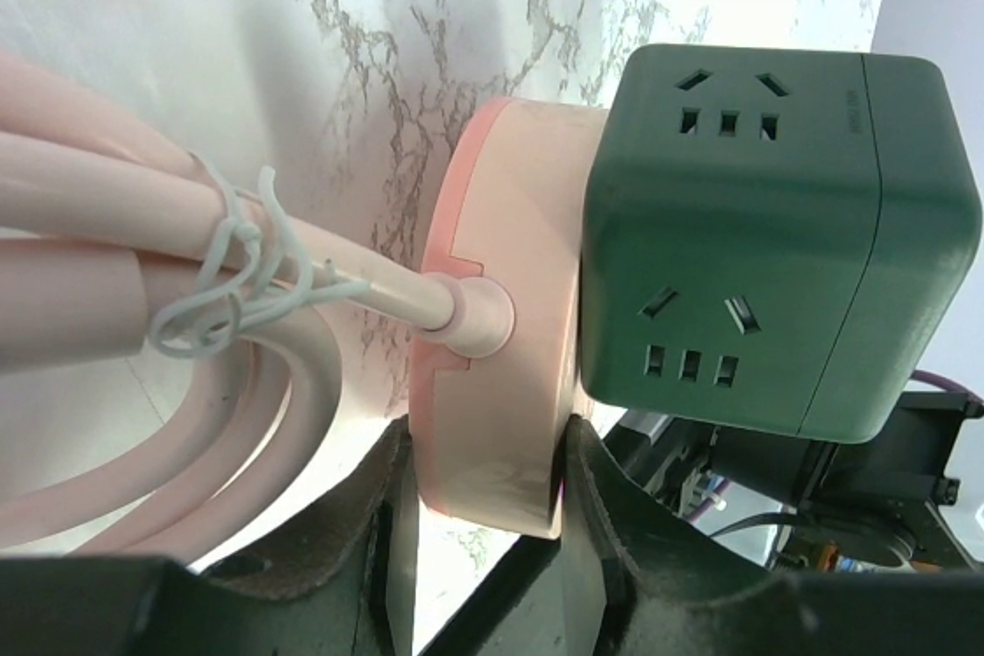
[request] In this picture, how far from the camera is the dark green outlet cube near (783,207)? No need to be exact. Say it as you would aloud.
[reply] Ten centimetres.
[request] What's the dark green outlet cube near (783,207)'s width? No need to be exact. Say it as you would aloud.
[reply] Six centimetres.
